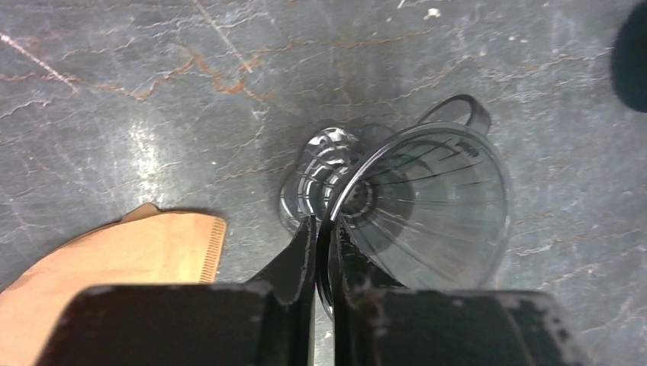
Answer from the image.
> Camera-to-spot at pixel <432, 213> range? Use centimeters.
18.4 centimeters
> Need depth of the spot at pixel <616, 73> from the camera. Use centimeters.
25.7 centimeters
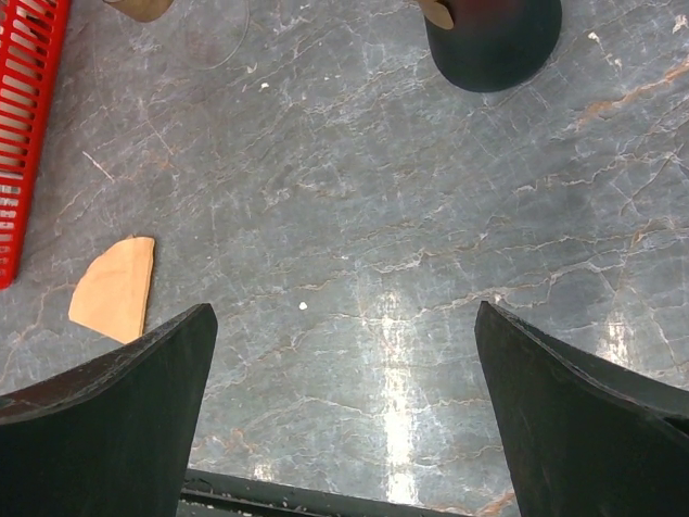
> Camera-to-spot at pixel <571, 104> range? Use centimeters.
31.1 centimeters
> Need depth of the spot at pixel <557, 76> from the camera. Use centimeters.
31.6 centimeters
